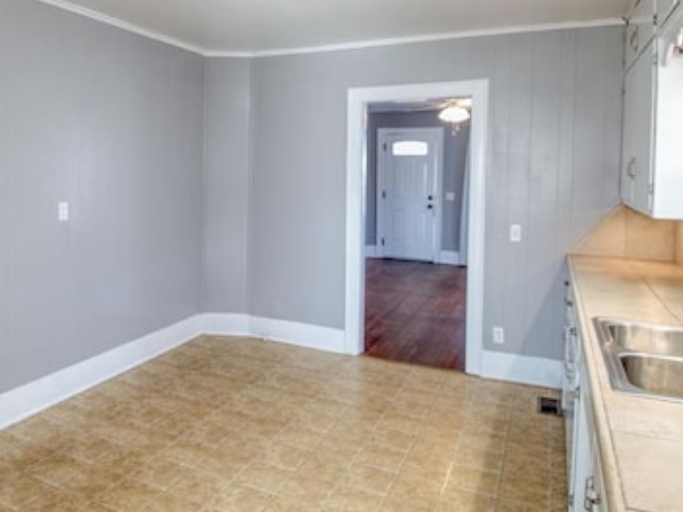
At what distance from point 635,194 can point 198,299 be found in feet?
11.1

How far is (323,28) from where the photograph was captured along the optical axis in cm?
394

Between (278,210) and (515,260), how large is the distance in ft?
6.22

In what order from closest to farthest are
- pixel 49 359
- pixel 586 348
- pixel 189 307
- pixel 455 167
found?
pixel 586 348, pixel 49 359, pixel 189 307, pixel 455 167

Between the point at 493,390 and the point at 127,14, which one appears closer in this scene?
the point at 127,14

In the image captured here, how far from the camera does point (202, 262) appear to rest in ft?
16.3

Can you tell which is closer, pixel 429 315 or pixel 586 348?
pixel 586 348

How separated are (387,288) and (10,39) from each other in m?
5.54

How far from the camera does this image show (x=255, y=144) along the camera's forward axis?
481cm

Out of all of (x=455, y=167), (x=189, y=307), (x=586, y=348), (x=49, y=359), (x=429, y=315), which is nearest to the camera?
(x=586, y=348)

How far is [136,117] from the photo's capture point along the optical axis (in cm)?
393

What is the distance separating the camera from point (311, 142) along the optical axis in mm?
4683

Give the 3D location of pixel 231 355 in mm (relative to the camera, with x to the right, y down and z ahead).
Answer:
(-909, 788, 4566)

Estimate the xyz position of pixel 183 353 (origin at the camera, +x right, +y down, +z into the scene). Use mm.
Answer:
(-1302, 782, 4529)

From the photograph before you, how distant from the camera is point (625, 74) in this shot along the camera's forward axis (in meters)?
3.78

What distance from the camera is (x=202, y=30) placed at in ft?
12.8

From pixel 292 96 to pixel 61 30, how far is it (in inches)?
79.5

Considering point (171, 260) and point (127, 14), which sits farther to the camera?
point (171, 260)

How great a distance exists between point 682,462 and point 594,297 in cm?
153

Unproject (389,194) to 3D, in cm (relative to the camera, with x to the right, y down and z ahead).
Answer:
(73, -107, 962)

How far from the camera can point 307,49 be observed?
4543mm

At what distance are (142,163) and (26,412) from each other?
6.13ft

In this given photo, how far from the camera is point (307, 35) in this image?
4.16m
